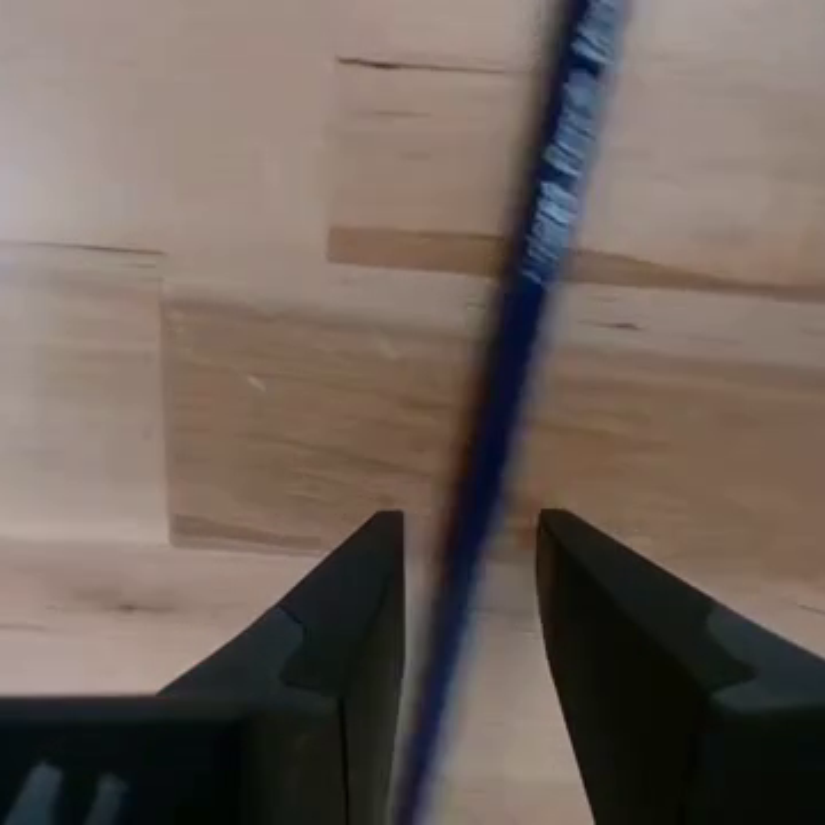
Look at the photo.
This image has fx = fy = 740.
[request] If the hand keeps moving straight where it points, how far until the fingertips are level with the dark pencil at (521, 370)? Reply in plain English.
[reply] About 0.2 inches, forward only.
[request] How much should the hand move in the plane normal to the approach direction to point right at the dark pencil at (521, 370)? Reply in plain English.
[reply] Shift 0.2 inches to the right and 1.0 inches up.
